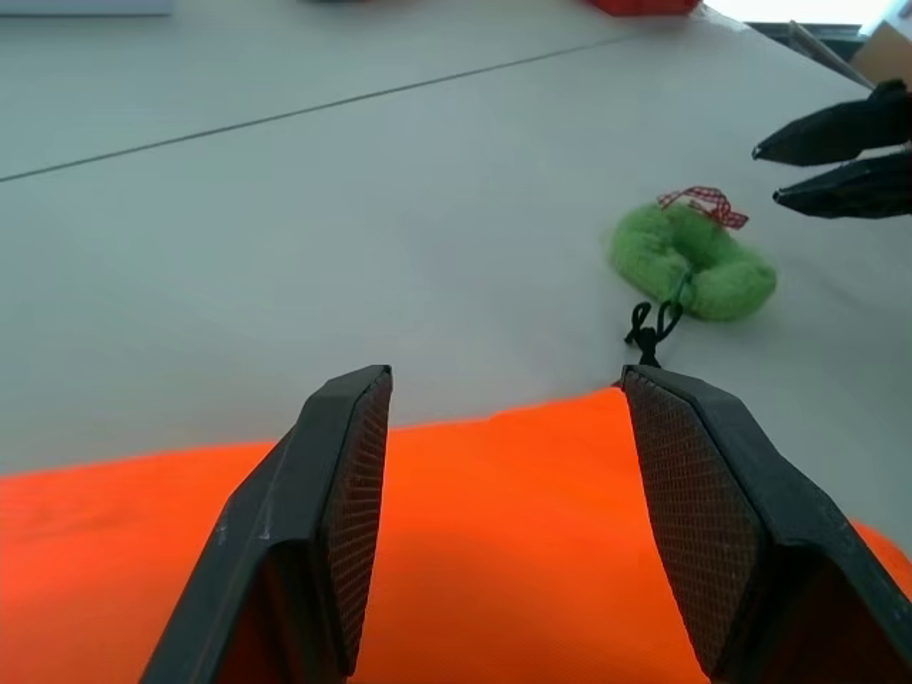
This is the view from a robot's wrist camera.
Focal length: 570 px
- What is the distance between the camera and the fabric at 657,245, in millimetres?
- 257mm
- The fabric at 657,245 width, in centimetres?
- 7.0cm
